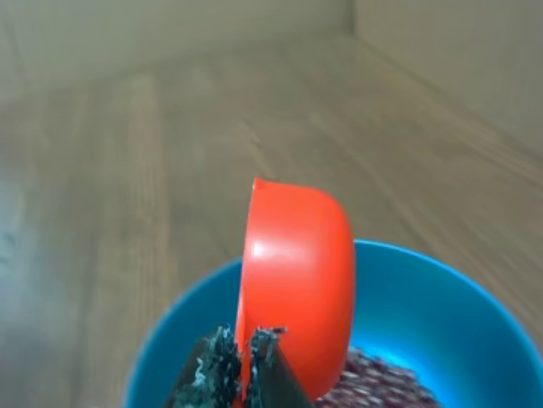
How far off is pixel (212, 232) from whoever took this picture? Roughly 18.3 inches.
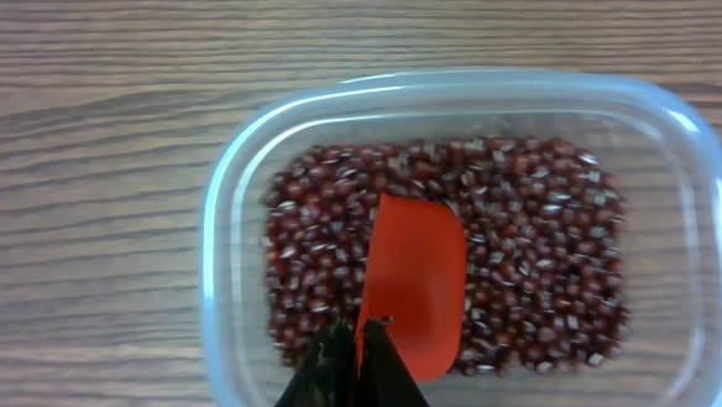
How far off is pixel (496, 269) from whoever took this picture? Roughly 6.3 inches.
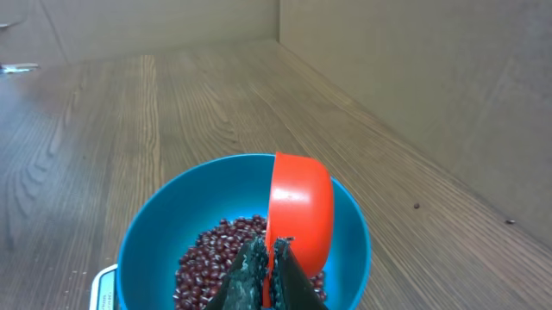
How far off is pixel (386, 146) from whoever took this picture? Roughly 17.4 inches.
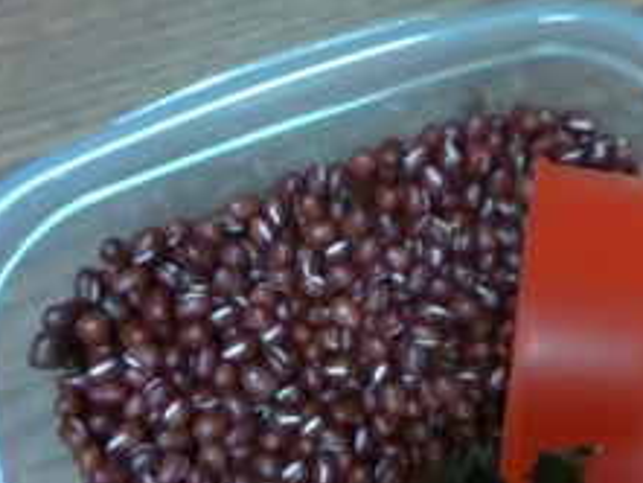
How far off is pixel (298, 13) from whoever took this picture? Roughly 10.0 inches.
